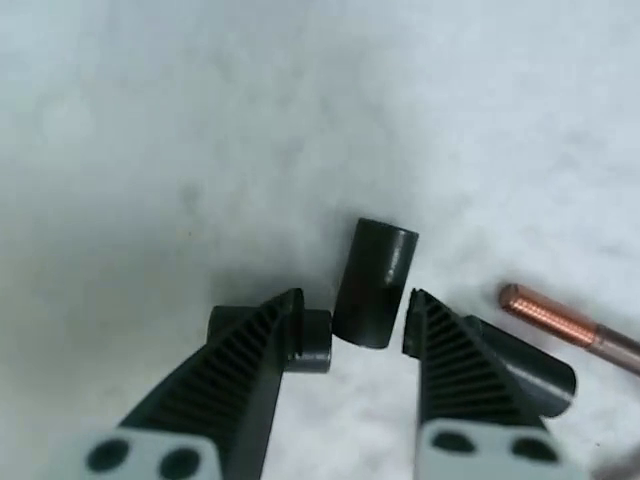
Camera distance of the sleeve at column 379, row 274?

approx. 121 mm

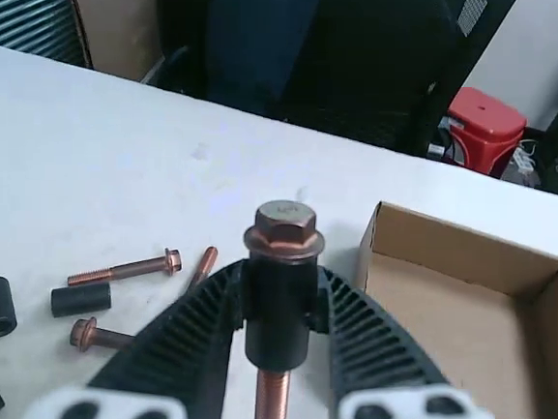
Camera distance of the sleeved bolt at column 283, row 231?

approx. 114 mm

